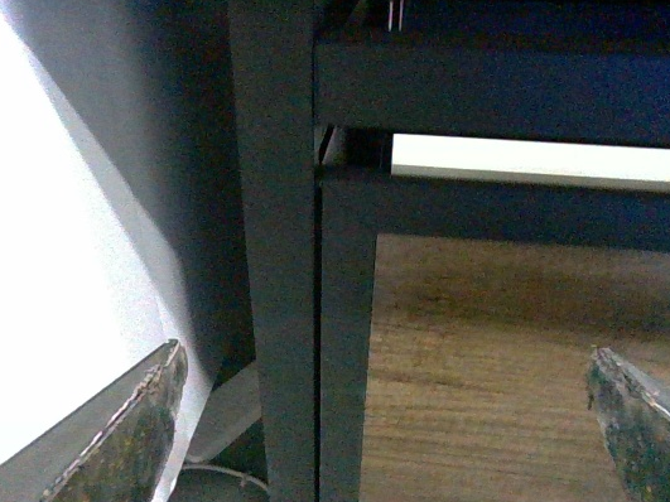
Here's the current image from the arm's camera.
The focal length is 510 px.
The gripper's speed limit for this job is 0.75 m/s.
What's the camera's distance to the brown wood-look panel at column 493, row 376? Around 301 mm.
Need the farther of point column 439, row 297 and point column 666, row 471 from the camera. Point column 439, row 297, I'd say.
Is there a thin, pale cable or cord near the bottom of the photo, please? Yes, a thin, pale cord curves along near the bottom left.
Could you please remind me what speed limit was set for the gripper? 0.75 m/s
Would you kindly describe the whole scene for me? Dark upright posts and horizontal bars form a frame in the middle and right of the view, with a brown wood-grain surface at the lower right. A bright white area fills the left side, and a thin, pale cord lies near the bottom. Worn-looking gripper fingers reach in from both lower corners.
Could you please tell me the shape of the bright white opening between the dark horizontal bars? A long, thin rectangle
